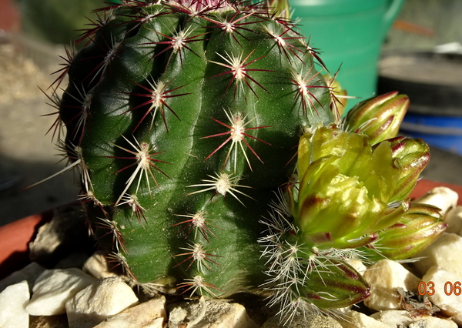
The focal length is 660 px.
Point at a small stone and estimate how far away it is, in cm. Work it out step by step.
Position in the image: (56, 290)
Edge pixels: (26, 310), (83, 272)
Size in pixels = sqrt((83 - 26)^2 + (310 - 272)^2) = 69 px
Physical size: about 1.4 cm
Depth = focal length * physical size / size in pixels = 660 * 1.4 / 69 = 13.4 cm
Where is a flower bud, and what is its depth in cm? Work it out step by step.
Position in the image: (407, 234)
Edge pixels: (368, 258), (440, 215)
Size in pixels = sqrt((440 - 368)^2 + (258 - 215)^2) = 84 px
Physical size: about 1.7 cm
Depth = focal length * physical size / size in pixels = 660 * 1.7 / 84 = 13.4 cm
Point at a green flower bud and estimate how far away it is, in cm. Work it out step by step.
Position in the image: (341, 187)
Edge pixels: (329, 246), (352, 133)
Size in pixels = sqrt((352 - 329)^2 + (246 - 133)^2) = 115 px
Physical size: about 1.9 cm
Depth = focal length * physical size / size in pixels = 660 * 1.9 / 115 = 10.9 cm
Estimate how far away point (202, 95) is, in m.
0.120
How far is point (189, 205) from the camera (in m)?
0.121
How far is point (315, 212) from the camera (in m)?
0.110
